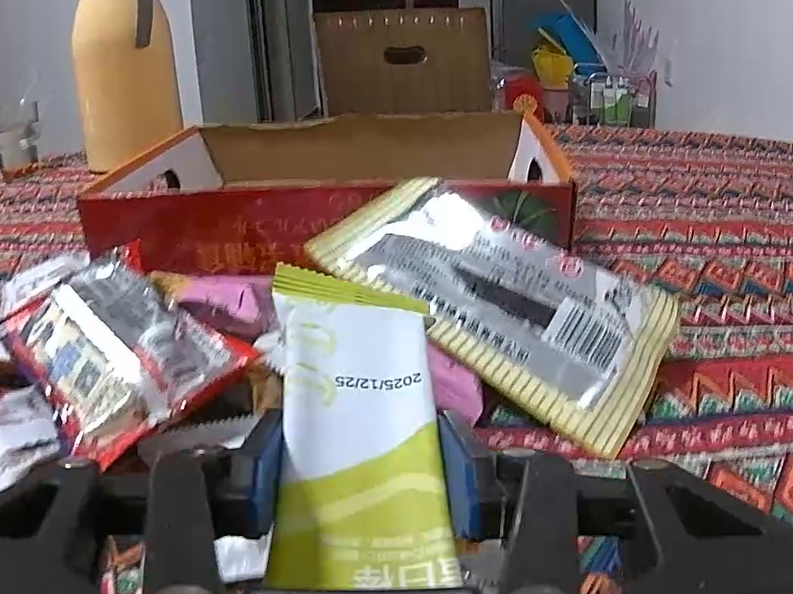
Question: Imagine wiping the image blank with a sideways stroke beginning at the right border. Does the red cardboard box located at (214,198) vanish ahead of the centre point?
Answer: No.

Question: Which half of a mirrored copy of this photo contains the part of the red cardboard box located at (214,198), right or left?
Answer: Right.

